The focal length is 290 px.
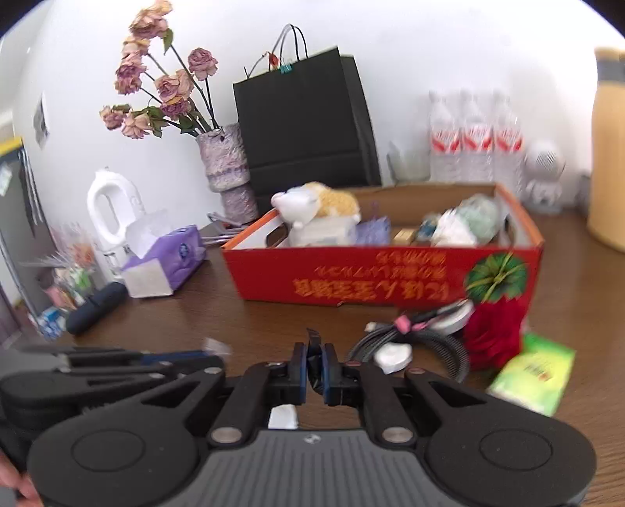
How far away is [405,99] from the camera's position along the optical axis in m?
0.456

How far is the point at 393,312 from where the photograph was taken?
0.860 ft

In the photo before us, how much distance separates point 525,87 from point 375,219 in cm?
40.9

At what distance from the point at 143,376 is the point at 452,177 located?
533 mm

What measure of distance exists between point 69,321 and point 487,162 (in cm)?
77.3

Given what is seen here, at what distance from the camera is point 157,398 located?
0.222 feet

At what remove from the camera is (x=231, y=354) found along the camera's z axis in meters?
0.261

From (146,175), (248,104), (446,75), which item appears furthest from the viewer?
(146,175)

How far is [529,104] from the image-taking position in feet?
1.149

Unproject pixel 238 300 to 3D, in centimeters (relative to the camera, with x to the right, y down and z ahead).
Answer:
(-9.2, 2.4, 34.6)

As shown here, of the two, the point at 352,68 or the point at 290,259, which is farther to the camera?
the point at 352,68

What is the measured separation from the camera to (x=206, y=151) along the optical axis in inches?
22.15

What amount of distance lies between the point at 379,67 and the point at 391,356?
0.527 metres

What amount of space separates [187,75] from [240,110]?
140 mm

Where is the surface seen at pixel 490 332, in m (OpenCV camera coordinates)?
(0.116, 0.034, 0.164)

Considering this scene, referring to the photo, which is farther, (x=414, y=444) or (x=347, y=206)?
(x=347, y=206)

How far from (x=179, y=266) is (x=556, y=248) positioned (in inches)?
21.63

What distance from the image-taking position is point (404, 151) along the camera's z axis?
0.513 meters

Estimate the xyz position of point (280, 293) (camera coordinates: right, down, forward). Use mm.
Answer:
(-36, 14, 311)

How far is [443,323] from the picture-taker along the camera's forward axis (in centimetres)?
20.6

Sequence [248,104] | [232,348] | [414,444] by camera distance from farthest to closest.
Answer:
[248,104]
[232,348]
[414,444]

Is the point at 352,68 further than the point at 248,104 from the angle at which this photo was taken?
No

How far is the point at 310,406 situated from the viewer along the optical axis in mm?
193
